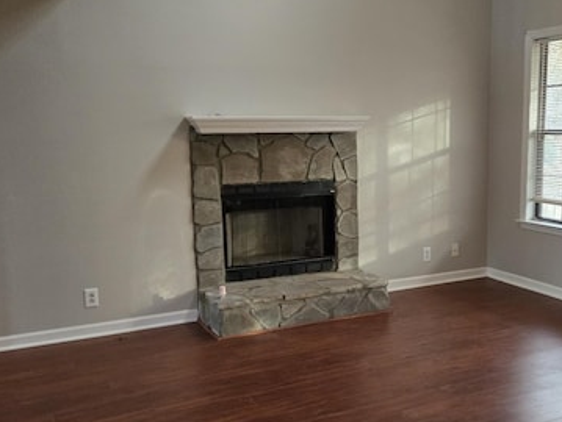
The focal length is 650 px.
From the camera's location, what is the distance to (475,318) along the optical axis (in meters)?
4.48

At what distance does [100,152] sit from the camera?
437cm

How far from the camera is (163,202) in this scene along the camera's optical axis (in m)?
4.55

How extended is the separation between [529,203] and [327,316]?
79.3 inches

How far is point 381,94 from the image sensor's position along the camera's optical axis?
5105mm

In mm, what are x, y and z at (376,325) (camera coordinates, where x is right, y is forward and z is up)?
(663, 4425, -799)

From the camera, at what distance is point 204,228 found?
183 inches

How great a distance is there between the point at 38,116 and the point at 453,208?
3.26 meters

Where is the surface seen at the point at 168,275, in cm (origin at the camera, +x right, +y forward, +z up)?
(-77, 462, -45)

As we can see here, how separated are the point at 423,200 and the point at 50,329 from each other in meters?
2.97

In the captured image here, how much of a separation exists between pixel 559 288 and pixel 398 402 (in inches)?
93.6

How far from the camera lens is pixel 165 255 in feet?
15.1

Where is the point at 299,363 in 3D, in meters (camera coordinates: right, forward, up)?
(0.11, 3.79, -0.90)

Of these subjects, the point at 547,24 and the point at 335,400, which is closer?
the point at 335,400

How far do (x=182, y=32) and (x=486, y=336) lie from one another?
285 centimetres

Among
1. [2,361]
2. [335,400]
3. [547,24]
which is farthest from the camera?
[547,24]

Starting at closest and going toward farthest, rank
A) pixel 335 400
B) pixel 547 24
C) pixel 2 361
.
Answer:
pixel 335 400
pixel 2 361
pixel 547 24

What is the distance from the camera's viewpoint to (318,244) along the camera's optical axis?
5132mm

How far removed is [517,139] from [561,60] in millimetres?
722

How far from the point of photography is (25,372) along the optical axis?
12.7 feet

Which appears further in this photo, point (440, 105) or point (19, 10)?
point (440, 105)

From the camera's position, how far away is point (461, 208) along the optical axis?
5.51 meters

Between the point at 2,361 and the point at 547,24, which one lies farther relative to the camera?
the point at 547,24
